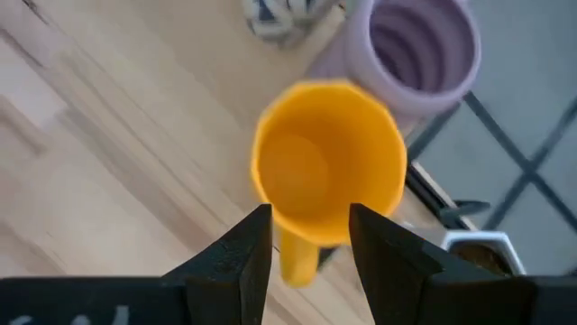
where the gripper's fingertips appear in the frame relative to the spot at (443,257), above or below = above
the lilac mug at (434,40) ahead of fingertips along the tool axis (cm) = 12.3
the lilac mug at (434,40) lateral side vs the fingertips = right
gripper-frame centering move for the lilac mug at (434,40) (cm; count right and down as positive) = [9.1, -6.5]
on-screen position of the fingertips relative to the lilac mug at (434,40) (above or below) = below
